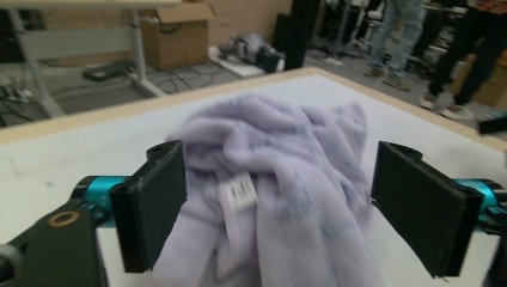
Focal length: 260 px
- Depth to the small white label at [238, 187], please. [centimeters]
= 17.2
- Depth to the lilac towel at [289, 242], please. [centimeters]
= 14.6
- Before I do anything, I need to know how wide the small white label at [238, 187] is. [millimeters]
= 17
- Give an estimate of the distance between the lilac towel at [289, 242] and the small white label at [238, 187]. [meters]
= 0.048
